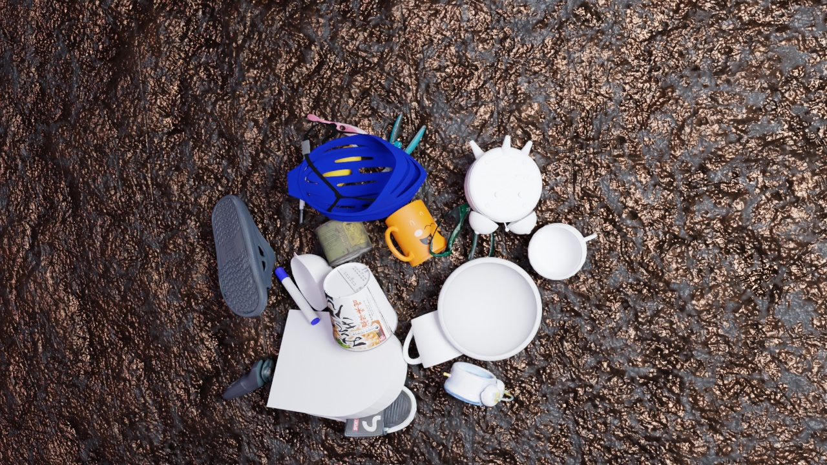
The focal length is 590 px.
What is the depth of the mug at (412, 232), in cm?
106.0
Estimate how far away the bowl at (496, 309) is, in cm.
103.5
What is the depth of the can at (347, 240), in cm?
111.4
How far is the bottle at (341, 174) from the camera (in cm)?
113.4
